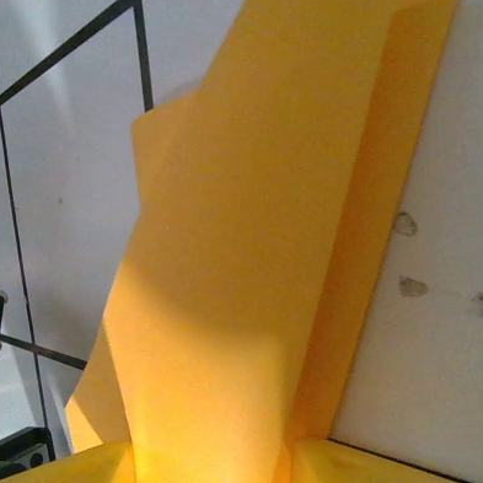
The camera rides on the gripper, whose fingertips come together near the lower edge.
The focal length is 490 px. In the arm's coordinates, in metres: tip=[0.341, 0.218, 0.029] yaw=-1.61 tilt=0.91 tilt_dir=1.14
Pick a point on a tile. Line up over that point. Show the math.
Tile: pixel (68, 124)
Going straight down, the gripper lands at: (214, 464)
Error right in the picture ≈ -0.080 m
Error up in the picture ≈ 0.076 m
Picture right, in the arm's axes = (cos(yaw), sin(yaw)) = (cos(-1.61), sin(-1.61)) = (-0.039, -0.999)
Picture up, in the arm's axes = (-sin(yaw), cos(yaw)) = (0.999, -0.039)
Move = error right × picture right + error up × picture up = -0.080 × (-0.039, -0.999) + 0.076 × (0.999, -0.039) = (0.079, 0.077) m
Target = tip + move = (0.341, 0.218) + (0.079, 0.077) = (0.420, 0.295) m
Length of the move = √(0.079² + 0.077²) = 0.110 m
Lined up before moving (within 0.02 m)? 0.110 ≥ 0.02, so no
